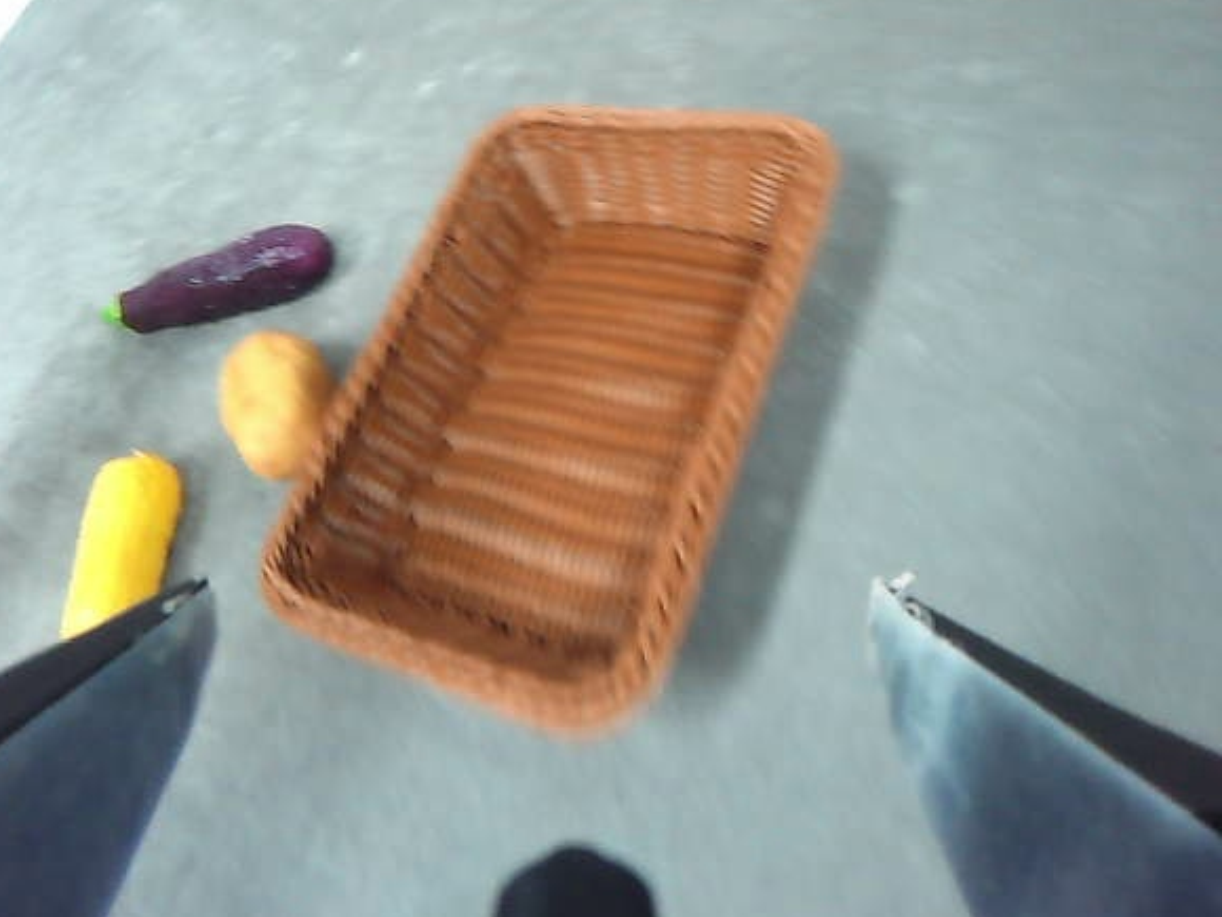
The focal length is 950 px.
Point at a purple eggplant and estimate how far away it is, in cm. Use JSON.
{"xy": [268, 266], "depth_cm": 56.4}
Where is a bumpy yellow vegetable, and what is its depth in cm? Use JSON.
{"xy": [133, 506], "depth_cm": 49.9}
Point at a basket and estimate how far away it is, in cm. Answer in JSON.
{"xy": [498, 523], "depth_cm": 45.8}
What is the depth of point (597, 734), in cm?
39.7
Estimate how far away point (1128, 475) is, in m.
0.379
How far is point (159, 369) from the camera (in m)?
0.590
